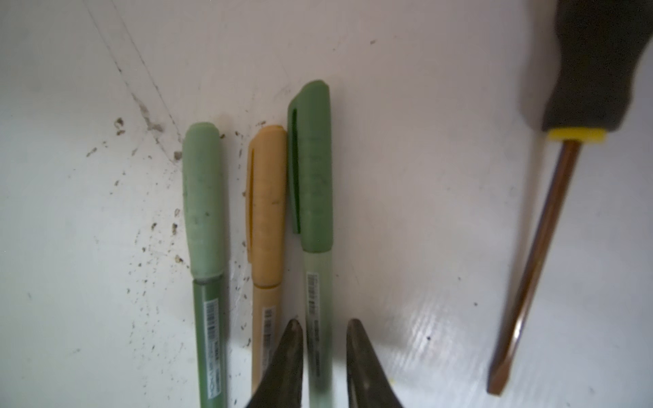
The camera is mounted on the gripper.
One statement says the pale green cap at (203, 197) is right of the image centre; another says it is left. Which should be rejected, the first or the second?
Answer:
The first
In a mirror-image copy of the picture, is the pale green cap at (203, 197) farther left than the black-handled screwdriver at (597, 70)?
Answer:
No
